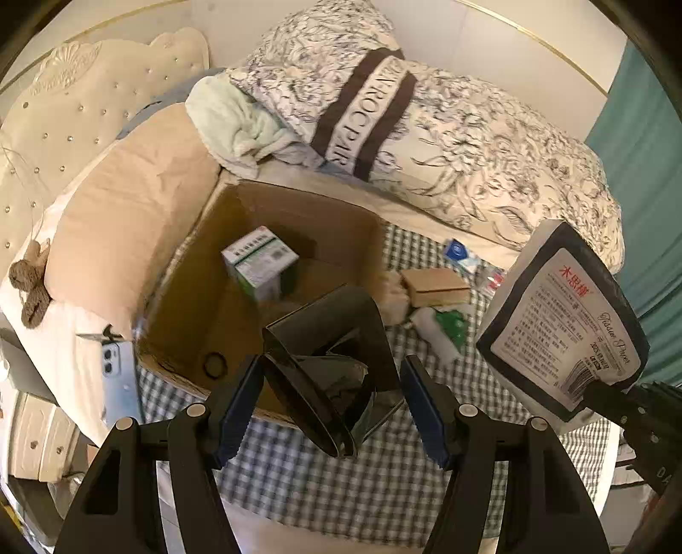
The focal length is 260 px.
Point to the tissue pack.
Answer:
(562, 315)

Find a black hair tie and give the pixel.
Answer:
[215, 366]

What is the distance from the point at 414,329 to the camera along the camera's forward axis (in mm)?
396

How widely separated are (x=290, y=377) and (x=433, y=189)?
0.462 metres

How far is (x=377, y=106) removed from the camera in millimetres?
386

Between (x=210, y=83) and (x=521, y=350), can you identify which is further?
(x=210, y=83)

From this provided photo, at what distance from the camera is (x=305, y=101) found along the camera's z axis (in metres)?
0.398

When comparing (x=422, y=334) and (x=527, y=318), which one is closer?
(x=527, y=318)

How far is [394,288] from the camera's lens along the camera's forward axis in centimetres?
39.1

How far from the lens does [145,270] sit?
1.046 feet

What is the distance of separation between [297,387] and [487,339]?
0.318 ft

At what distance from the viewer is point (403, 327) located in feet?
1.298

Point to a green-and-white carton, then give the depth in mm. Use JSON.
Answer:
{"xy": [260, 260], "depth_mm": 326}

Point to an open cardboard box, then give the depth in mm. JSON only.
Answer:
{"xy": [298, 217], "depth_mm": 364}

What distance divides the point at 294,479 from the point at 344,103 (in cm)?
59.7

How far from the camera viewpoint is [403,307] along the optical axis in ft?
1.259

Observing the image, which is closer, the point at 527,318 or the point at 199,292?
the point at 527,318

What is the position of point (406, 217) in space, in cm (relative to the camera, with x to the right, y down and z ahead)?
(14.1, -14.5, 51.4)

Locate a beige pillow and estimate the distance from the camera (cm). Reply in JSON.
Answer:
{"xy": [128, 221], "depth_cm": 30.4}

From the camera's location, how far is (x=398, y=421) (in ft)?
1.063

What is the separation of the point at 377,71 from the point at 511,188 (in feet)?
1.142

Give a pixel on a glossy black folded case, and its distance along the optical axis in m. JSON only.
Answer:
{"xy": [332, 336], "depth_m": 0.107}

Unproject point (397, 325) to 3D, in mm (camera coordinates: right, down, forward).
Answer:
(94, 58, 397)
